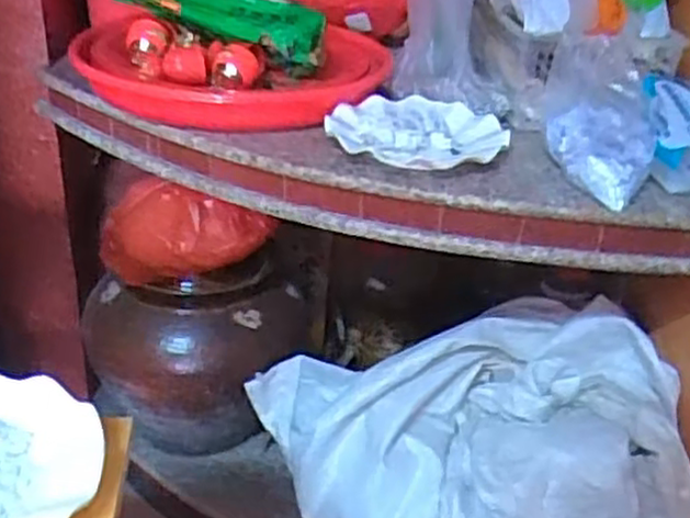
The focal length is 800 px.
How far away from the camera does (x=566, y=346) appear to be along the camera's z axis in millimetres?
977

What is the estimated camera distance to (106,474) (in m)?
0.512

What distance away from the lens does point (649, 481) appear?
33.03 inches

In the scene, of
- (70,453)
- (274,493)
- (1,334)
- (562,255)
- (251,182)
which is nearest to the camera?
(70,453)

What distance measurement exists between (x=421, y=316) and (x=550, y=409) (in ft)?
1.397

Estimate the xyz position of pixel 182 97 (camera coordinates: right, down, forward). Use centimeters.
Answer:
(-16.1, -16.1, 81.0)

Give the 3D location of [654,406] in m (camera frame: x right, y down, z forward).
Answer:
(0.350, 0.167, 0.890)

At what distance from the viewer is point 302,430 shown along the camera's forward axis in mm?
987

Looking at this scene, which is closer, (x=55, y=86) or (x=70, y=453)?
(x=70, y=453)

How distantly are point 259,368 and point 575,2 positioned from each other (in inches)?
23.70

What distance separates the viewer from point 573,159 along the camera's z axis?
2.482ft

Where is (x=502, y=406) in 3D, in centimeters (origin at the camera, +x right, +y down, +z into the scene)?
(19.7, 18.4, 99.2)

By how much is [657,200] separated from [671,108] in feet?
0.439

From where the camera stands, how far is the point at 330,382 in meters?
1.023

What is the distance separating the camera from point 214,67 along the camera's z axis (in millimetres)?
890

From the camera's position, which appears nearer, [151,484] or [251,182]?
[251,182]

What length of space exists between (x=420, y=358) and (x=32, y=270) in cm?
60.2

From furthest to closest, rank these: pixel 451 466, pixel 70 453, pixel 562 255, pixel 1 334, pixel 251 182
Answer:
pixel 1 334 > pixel 451 466 > pixel 251 182 > pixel 562 255 > pixel 70 453

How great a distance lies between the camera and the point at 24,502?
0.507 m

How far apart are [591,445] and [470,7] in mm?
501

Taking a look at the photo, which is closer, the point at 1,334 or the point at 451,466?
the point at 451,466

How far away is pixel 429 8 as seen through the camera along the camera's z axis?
0.851 metres

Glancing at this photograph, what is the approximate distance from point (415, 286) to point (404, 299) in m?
0.030
